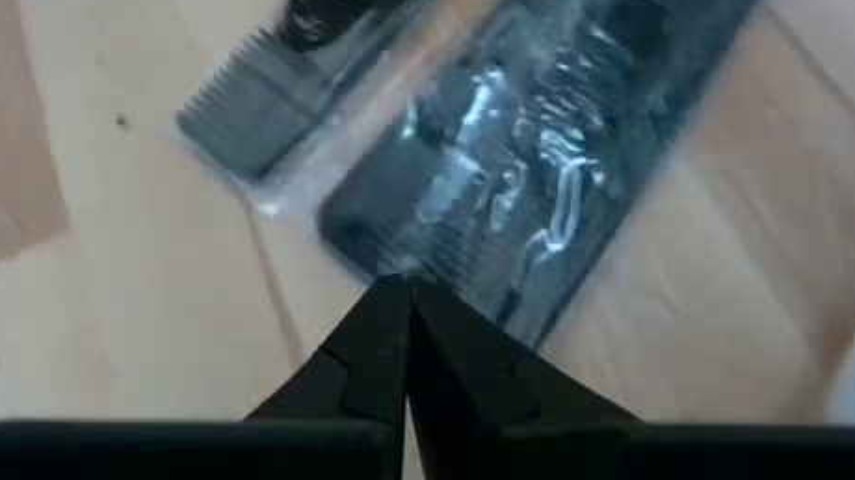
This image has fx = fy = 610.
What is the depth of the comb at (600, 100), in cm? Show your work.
True size ≈ 4.7 cm
Edge pixels: (486, 24), (667, 145)
Apparent size = √((667 - 486)² + (145 - 24)²) = 218 px
Depth = focal length × true size / apparent size = 610 × 4.7 / 218 = 13.2 cm
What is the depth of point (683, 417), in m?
0.107
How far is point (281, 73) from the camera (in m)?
0.144
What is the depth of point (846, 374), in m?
0.103
